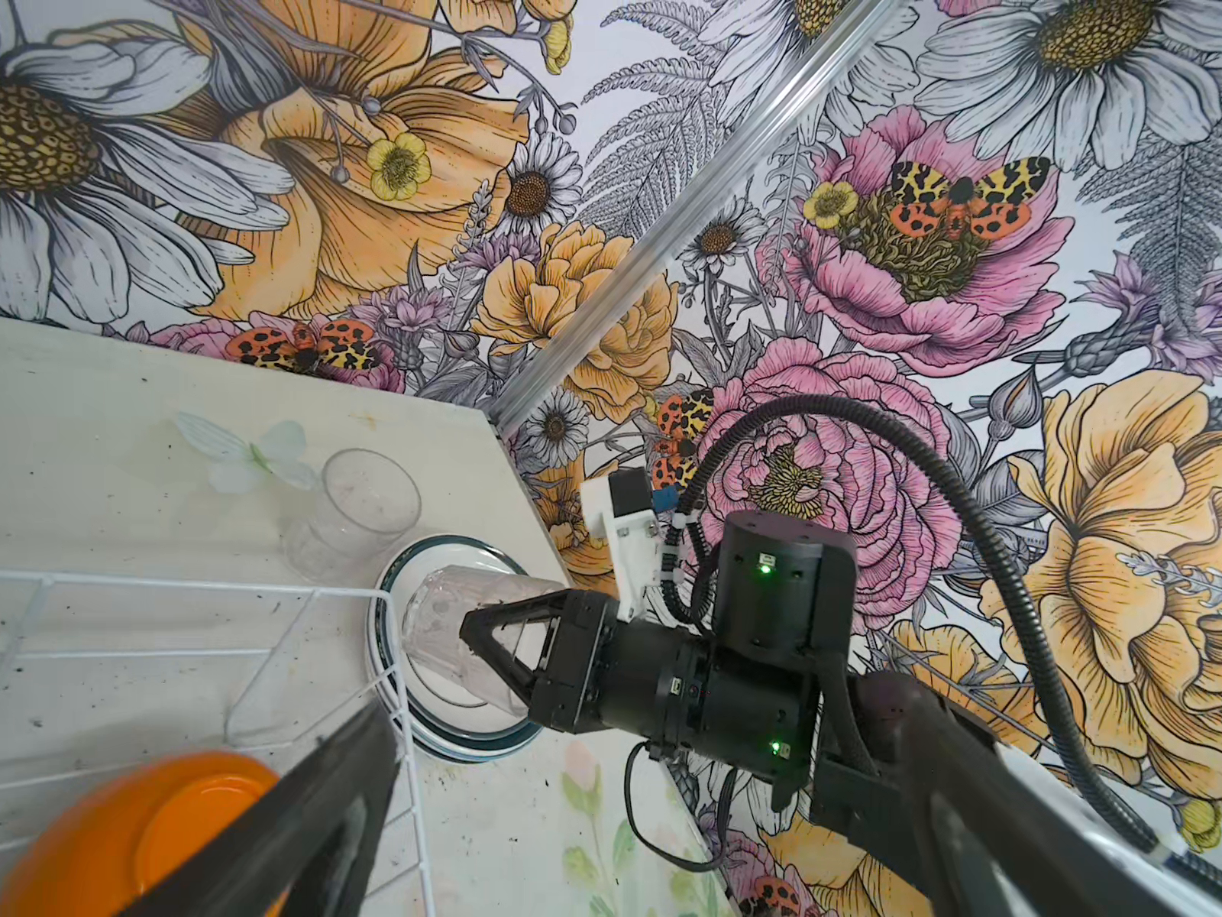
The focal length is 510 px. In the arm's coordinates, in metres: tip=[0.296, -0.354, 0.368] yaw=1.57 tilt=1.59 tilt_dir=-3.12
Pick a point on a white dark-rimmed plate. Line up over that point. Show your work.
White dark-rimmed plate: pixel (474, 746)
Going straight down, the gripper lands: below the picture
Gap right in the picture ≈ 0.111 m
Gap up in the picture ≈ 0.217 m
Picture right, in the arm's axes = (cos(yaw), sin(yaw)) = (cos(1.57), sin(1.57)) = (0.001, 1.000)
Picture up, in the arm's axes = (-sin(yaw), cos(yaw)) = (-1.000, 0.001)
Move = gap right × picture right + gap up × picture up = 0.111 × (0.001, 1.000) + 0.217 × (-1.000, 0.001) = (-0.217, 0.111) m
Goal = tip + move = (0.296, -0.354) + (-0.217, 0.111) = (0.079, -0.243) m
Distance to move = √((-0.217)² + 0.111²) = 0.244 m
Lined up to begin with (within 0.02 m)? 0.244 ≥ 0.02, so no
